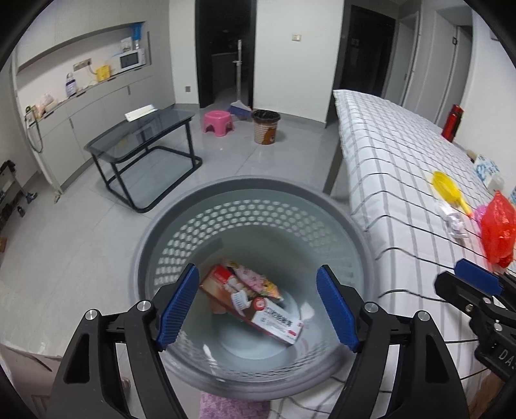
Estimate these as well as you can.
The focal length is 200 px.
Query: how wide the brown waste bin near (265, 127) is?
Result: 207 mm.
Query: Figure out whether the pink snack wrapper or the brown waste bin near (265, 127) is nearer the camera.
Result: The pink snack wrapper.
Query: Find the depth of the toothpaste box.
Result: 325 mm.
